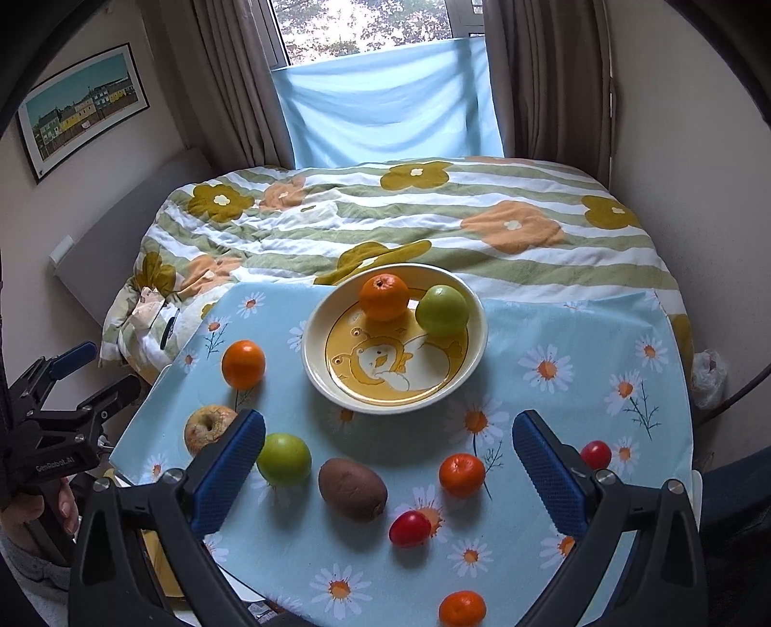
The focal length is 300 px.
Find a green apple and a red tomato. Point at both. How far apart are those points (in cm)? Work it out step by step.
Green apple: at (443, 310), depth: about 29.5 cm
Red tomato: at (410, 530), depth: about 19.1 cm
Difference in the image plane: about 17.9 cm
Depth difference = 29.5 - 19.1 = 10.4 cm
Total distance = sqrt(difference in the image plane^2 + depth difference^2) = sqrt(17.9^2 + 10.4^2) = 20.7 cm
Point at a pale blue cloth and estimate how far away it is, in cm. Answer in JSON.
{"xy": [279, 540], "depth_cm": 21.6}
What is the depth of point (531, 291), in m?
0.59
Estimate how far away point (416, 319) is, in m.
0.32
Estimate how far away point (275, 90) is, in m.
1.09
